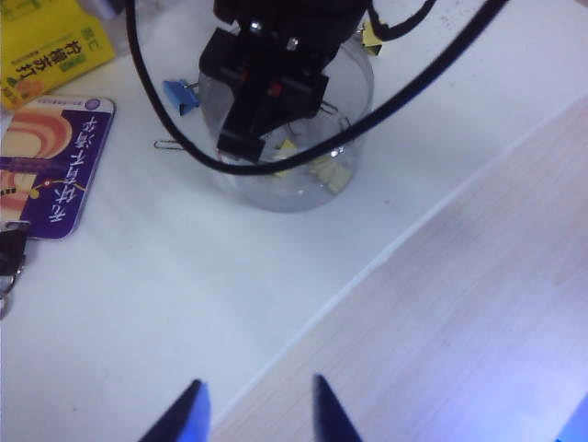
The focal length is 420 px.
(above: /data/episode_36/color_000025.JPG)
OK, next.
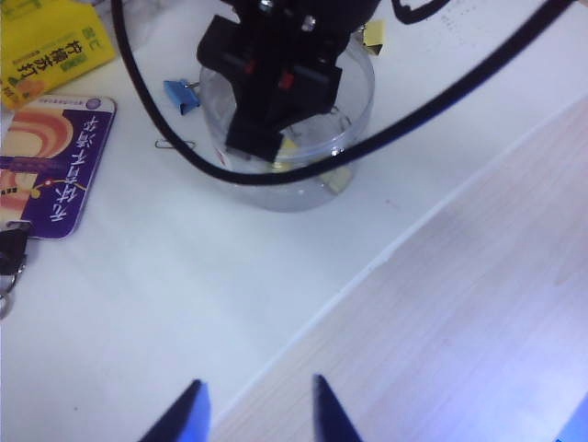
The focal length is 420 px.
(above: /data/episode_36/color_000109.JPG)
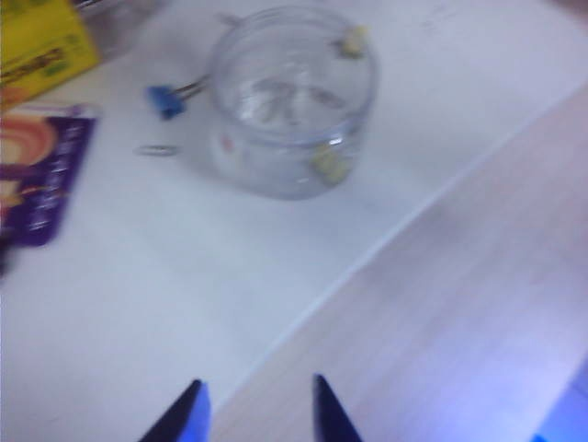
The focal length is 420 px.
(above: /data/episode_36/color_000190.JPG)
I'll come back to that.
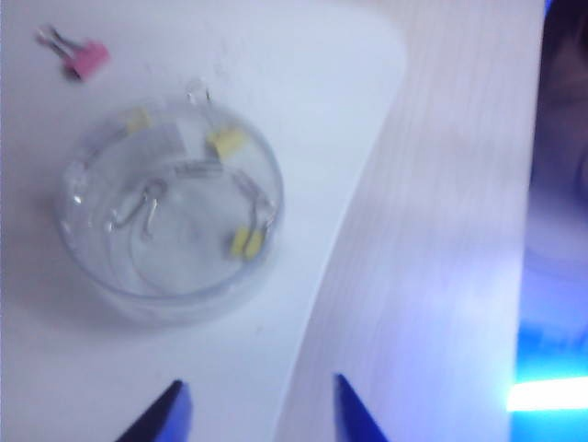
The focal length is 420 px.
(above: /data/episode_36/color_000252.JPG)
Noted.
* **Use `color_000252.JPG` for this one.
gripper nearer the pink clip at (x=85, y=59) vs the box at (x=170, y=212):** The box.
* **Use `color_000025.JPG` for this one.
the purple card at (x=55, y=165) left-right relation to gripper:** Left.
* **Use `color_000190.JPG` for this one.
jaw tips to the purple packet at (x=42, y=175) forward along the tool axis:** 19 centimeters.
